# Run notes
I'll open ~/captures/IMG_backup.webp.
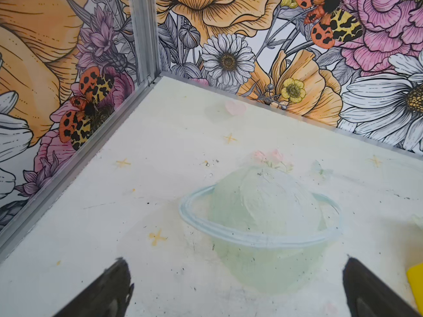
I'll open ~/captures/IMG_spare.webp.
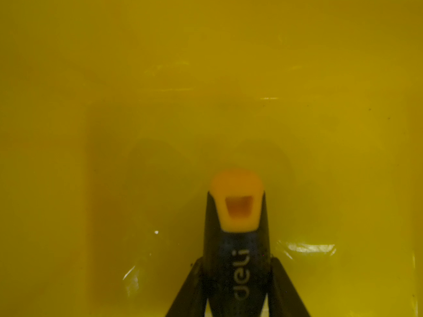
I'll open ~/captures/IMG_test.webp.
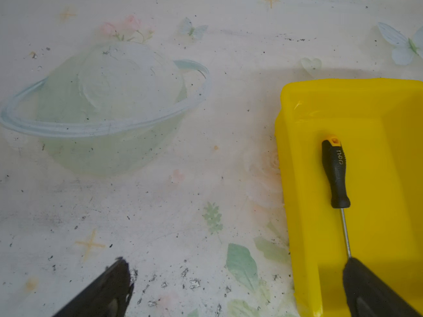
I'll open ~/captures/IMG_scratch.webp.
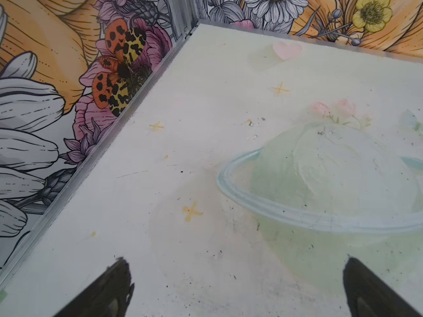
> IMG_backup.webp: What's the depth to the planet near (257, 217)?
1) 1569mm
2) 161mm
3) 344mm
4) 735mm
3
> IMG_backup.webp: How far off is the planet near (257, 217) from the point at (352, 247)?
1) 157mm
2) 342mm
1
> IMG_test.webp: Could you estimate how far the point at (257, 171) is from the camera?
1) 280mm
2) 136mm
1
